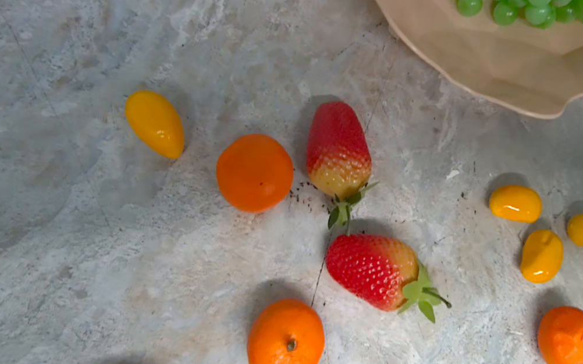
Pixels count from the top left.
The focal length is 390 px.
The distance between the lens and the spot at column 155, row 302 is 24.7 centimeters.
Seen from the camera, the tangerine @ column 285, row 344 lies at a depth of 21.9 centimeters.
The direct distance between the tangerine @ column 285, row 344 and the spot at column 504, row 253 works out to 16.4 centimeters.
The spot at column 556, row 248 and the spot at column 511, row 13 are 17.1 centimeters apart.
